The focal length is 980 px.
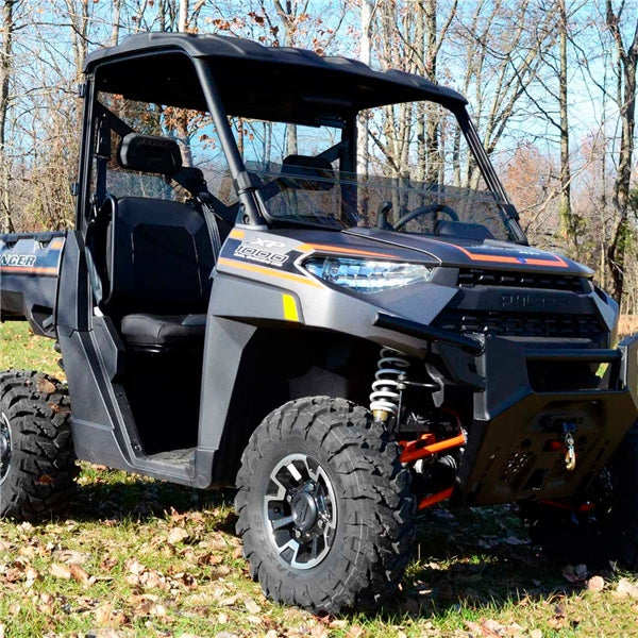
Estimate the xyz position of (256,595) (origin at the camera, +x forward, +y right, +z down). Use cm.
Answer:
(421, -27, 119)

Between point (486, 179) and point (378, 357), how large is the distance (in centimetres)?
147

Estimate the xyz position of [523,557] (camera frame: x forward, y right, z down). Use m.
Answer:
(5.23, 1.09, 1.27)

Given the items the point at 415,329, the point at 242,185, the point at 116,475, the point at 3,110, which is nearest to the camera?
the point at 415,329

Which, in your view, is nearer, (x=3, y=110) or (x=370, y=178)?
(x=370, y=178)

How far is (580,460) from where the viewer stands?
4.30m

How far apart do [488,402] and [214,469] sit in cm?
131

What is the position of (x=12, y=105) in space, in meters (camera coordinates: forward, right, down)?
(19.77, -6.17, -4.29)

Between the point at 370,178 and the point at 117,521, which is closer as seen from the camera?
the point at 370,178

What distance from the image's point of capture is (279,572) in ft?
13.1

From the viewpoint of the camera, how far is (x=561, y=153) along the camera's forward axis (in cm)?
1978

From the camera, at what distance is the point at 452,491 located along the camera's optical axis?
4.04 m

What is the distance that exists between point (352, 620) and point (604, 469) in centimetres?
161

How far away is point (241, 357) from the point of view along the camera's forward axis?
4203 millimetres

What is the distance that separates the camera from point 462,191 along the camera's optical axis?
4867 millimetres

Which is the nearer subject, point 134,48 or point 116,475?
point 134,48

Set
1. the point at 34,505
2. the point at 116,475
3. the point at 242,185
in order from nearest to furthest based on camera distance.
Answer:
the point at 242,185 → the point at 34,505 → the point at 116,475

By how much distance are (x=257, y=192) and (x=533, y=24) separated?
1580 cm

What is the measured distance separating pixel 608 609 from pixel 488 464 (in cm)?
97

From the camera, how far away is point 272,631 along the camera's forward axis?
3.73 metres

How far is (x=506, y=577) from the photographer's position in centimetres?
481

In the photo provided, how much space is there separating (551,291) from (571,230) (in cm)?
1809

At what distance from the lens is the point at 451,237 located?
4.51 m
